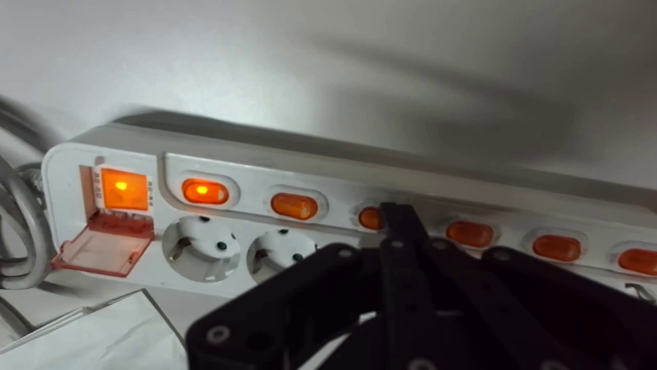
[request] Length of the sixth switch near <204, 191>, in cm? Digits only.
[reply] 2
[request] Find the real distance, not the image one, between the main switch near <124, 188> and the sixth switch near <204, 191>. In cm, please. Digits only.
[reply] 4
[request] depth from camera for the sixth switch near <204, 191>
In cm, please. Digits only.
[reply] 18
